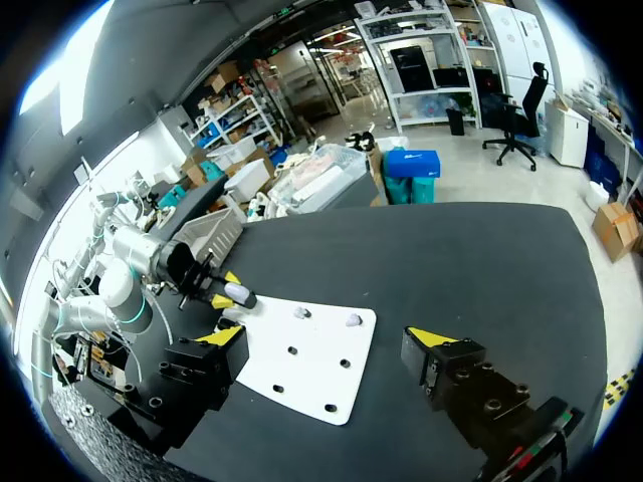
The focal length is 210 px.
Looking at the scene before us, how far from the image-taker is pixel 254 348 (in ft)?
0.984

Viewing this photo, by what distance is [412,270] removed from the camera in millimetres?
295

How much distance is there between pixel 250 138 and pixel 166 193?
2.029 metres

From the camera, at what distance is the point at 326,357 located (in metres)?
0.251

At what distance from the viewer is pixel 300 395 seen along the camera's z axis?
22.5 cm

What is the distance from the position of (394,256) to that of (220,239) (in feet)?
1.457

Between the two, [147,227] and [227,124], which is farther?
[227,124]

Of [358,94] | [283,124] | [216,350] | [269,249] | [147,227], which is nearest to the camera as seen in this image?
[216,350]

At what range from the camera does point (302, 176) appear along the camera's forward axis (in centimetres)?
97.0

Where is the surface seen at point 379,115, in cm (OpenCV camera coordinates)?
(102.6, -263.1, 339.0)

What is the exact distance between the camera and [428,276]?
277 mm

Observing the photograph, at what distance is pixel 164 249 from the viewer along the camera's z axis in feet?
0.984

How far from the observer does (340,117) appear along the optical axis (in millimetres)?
4331

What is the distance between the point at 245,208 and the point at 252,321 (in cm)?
163.9

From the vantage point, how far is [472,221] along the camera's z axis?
299 millimetres

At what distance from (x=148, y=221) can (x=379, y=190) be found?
10.439ft

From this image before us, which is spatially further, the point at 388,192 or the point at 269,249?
the point at 388,192

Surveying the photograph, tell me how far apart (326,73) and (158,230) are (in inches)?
188.13

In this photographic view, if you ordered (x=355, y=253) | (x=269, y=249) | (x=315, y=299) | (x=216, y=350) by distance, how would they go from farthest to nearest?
(x=269, y=249) > (x=355, y=253) > (x=315, y=299) > (x=216, y=350)

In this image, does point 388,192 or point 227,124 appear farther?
point 227,124

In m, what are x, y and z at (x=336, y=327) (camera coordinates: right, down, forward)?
(0.014, 0.103, 0.275)

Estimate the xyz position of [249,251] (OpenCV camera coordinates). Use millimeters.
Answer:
(-191, -1, 508)

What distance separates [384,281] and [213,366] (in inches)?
10.78
